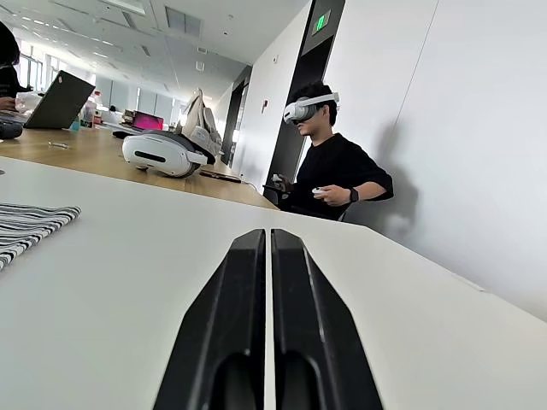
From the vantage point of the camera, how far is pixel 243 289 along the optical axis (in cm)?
6.4

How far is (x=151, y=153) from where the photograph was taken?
0.733 meters

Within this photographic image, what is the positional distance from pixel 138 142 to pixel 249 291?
0.792m

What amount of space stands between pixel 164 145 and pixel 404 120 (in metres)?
1.028

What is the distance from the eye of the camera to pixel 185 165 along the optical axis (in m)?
0.776

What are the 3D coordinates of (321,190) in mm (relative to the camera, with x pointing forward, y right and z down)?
(948, 184, -104)

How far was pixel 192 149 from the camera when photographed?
840 millimetres

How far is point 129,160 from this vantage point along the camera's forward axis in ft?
2.398

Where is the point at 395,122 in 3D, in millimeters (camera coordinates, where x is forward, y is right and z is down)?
(1217, 580, -450)

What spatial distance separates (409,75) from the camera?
1182 millimetres

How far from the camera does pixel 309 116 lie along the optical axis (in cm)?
112.5

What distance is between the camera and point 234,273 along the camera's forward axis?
0.068 meters

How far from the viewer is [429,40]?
111.4 centimetres

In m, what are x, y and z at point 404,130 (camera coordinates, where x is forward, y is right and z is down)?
(1.160, 0.595, -0.394)
